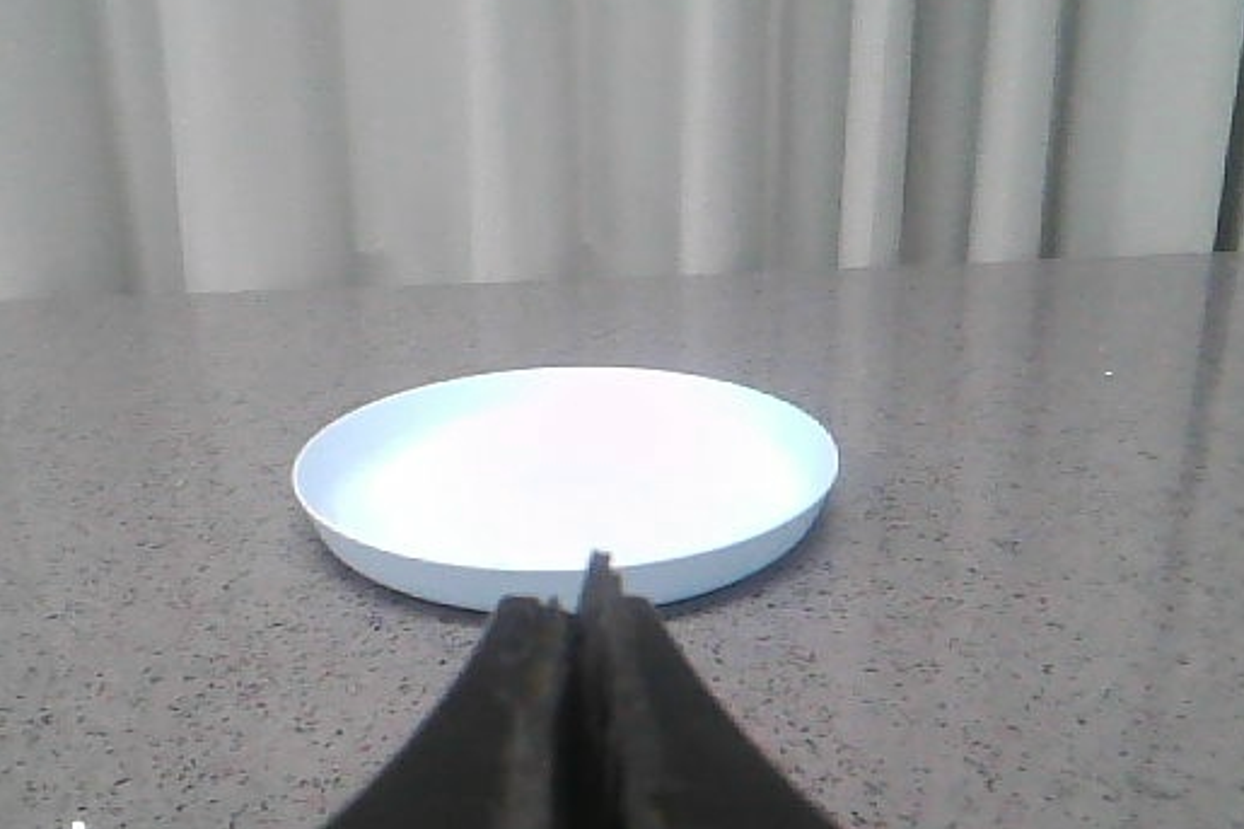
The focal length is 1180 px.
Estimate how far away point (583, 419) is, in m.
0.483
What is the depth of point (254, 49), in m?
0.700
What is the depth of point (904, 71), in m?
0.734
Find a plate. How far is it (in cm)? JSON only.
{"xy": [568, 479], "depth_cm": 43.4}
